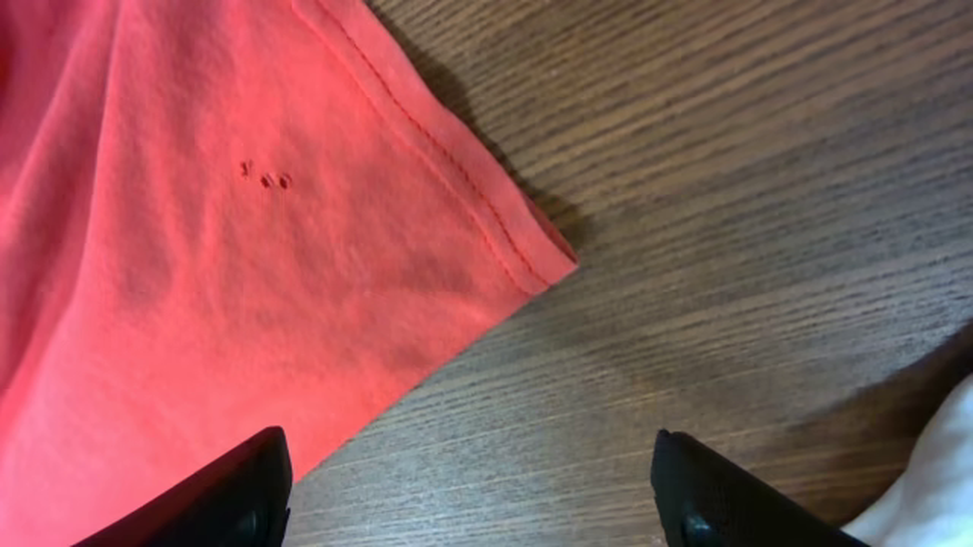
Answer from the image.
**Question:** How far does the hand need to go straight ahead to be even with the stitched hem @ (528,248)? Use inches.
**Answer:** 1.9 in.

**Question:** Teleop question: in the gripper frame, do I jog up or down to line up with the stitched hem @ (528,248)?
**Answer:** It's up in the gripper's frame.

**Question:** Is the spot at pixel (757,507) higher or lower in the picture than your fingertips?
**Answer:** The spot at pixel (757,507) is lower in the picture.

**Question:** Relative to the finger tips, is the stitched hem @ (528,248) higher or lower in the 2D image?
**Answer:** In the 2D image, the stitched hem @ (528,248) appears higher than the finger tips.

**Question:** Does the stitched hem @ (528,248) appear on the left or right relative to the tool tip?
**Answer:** From what I can see, right.

